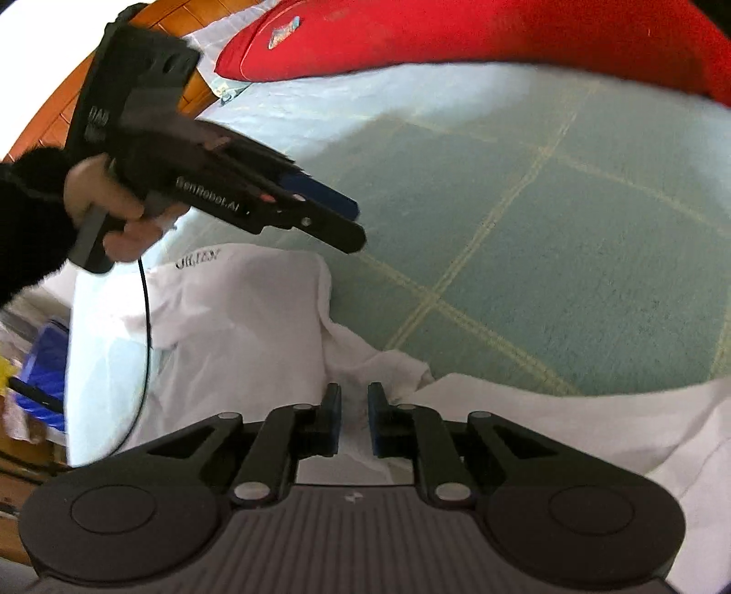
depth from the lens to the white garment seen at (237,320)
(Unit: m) 0.216 m
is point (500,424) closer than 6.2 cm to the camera nope
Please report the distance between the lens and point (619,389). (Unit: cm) 10.5 cm
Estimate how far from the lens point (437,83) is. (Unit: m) 0.286 m
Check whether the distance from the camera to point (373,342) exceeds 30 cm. nope
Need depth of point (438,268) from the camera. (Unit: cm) 17.5 cm
